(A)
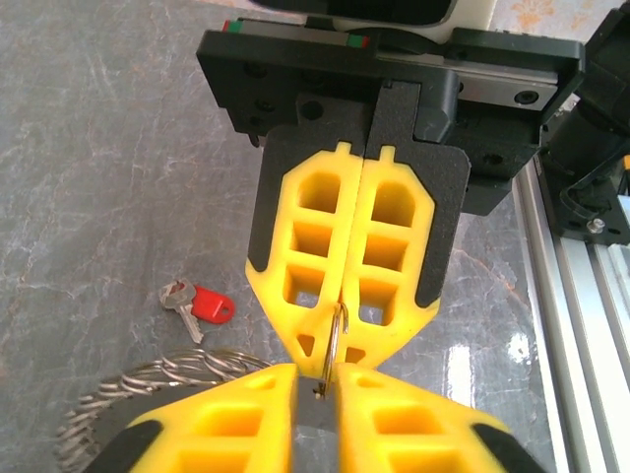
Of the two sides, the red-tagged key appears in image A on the left.
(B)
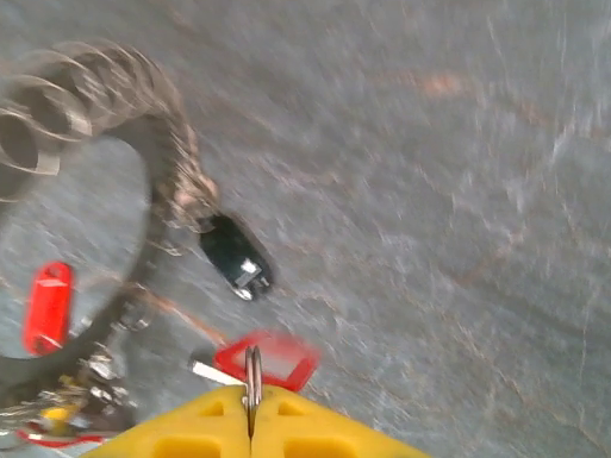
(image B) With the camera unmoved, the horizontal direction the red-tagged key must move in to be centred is right.
